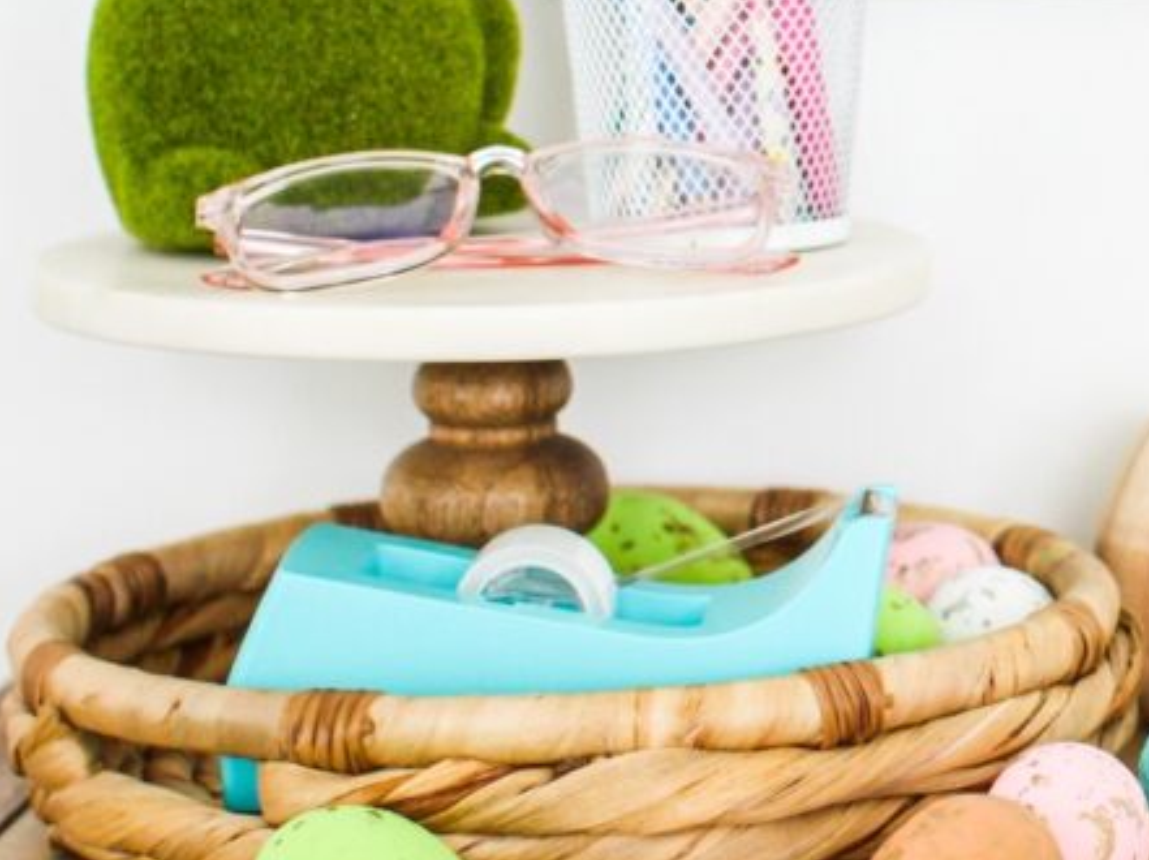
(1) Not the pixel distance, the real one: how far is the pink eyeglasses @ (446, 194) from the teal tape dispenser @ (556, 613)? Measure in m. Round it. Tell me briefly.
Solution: Approximately 0.12m.
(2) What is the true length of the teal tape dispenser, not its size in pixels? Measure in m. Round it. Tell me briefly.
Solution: Approximately 0.15m.
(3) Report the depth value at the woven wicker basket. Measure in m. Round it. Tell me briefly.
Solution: About 0.79m from the camera.
